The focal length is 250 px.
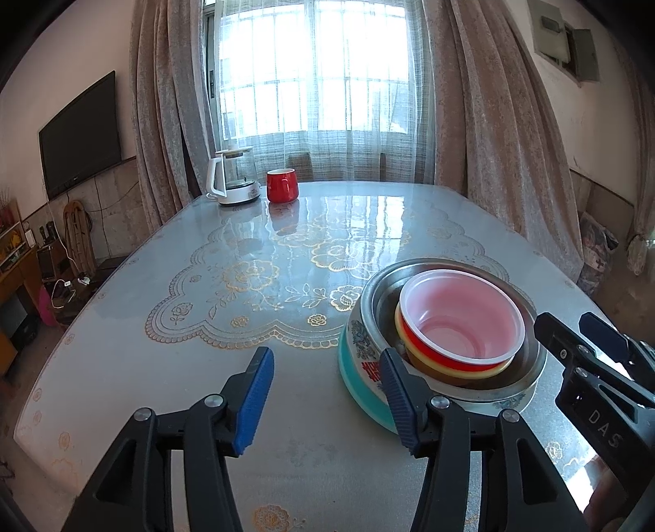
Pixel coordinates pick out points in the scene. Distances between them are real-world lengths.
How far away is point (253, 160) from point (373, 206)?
72.6cm

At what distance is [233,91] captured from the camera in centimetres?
89.3

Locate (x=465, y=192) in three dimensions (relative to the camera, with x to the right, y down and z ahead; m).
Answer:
(0.640, -0.425, 0.966)

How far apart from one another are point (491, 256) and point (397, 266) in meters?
0.299

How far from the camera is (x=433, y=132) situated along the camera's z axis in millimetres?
889

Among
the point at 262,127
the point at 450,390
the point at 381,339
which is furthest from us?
the point at 262,127

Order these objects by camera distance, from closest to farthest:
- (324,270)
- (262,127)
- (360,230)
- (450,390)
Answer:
(450,390), (324,270), (360,230), (262,127)

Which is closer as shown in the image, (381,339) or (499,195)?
(381,339)

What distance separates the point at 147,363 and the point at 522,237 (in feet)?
2.562

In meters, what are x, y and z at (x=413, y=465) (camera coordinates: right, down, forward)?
(0.067, 0.138, 0.148)

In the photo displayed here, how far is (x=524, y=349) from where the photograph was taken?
0.161m

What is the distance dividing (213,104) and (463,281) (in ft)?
4.126

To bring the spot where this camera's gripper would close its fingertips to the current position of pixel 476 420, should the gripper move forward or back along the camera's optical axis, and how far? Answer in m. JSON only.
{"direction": "back", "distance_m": 0.062}

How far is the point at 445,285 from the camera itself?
0.226m

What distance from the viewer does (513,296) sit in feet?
0.655

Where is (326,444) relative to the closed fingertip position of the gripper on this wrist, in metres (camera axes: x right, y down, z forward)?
(0.001, 0.090, 0.038)

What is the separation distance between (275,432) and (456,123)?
1179mm

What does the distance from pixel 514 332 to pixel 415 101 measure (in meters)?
1.188

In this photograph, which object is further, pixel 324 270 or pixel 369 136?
pixel 369 136

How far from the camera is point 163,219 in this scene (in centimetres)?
112.2

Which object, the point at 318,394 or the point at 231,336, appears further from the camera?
the point at 231,336

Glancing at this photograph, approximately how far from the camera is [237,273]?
375mm

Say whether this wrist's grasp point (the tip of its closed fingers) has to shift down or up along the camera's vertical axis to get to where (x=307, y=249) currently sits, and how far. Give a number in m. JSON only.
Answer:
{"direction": "up", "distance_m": 0.099}

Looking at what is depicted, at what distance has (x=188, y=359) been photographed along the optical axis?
23.7 centimetres

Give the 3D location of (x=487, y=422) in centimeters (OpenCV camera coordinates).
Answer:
(5.8, 4.9, 6.6)

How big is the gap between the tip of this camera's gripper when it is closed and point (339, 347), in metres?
0.125

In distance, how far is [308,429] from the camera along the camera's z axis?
180 mm
